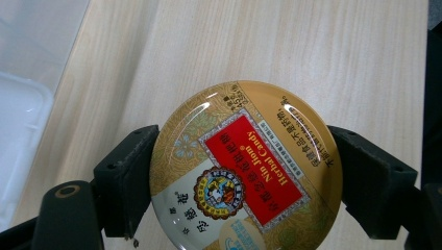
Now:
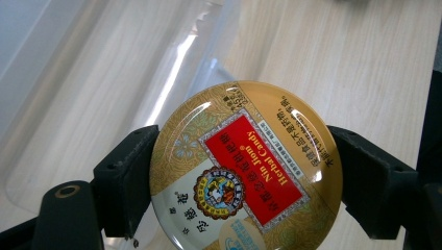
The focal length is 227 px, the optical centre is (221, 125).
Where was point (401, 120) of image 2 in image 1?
[389, 103]
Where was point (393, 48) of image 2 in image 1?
out of view
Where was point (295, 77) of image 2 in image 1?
[205, 51]
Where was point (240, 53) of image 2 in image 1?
[105, 20]
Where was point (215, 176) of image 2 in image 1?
moved
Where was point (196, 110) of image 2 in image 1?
moved
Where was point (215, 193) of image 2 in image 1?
moved
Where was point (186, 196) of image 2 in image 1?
moved
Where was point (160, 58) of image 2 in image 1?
out of view
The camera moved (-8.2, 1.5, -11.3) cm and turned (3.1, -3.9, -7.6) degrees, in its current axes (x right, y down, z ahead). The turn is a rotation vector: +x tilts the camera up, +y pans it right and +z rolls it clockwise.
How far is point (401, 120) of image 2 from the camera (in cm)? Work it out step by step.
Same point in image 1: (389, 103)
Lens distortion: small
Without the rotation = (389, 103) rotated by (-3.1, 3.9, 7.6) degrees = (415, 139)
Disparity in y = 139 - 120 = 19 px
Pixels from centre = 139 - 125 = 14 px
Depth = (focal length * move down - pixels from centre * move ahead) / disparity = (227 * 1.5 - 14 * (-11.3)) / 19 = (340.5 - (-158.2)) / 19 = 498.7 / 19 = 26.2 cm
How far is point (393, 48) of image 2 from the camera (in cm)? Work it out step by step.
Same point in image 1: out of view, so can't triangulate
Estimated depth ~ 27.5 cm
